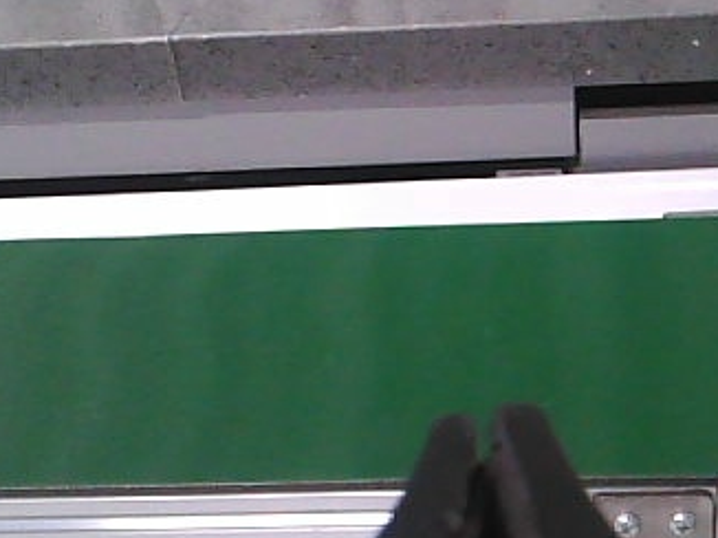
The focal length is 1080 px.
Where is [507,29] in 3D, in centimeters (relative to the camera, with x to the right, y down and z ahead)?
(7.8, -12.7, 56.5)

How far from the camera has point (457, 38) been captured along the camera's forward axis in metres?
0.572

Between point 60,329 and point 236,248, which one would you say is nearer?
point 60,329

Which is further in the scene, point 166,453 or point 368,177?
point 368,177

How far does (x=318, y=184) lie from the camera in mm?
648

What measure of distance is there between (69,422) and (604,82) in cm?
34.2

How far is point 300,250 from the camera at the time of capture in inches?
17.11

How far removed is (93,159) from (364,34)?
0.184 meters

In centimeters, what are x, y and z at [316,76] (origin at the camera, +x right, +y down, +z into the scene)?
(-2.4, -10.6, 59.5)

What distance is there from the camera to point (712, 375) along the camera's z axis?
337mm

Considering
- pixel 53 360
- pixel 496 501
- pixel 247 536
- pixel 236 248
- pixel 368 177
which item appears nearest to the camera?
pixel 496 501

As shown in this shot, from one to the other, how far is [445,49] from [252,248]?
19.5 cm

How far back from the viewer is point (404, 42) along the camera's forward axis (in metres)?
0.577

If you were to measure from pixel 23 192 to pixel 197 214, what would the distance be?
0.392ft

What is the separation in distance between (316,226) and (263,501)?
0.289 meters

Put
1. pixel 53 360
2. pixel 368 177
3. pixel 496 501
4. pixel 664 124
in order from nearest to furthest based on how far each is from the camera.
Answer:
pixel 496 501 → pixel 53 360 → pixel 664 124 → pixel 368 177

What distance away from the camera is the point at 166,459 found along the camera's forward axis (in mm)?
340

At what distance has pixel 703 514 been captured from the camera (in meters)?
0.300

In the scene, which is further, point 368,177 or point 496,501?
point 368,177

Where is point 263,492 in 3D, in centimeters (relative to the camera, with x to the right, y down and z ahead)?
(-2.7, 6.4, 32.4)

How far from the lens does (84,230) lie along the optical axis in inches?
24.61

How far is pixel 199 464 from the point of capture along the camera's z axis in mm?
336
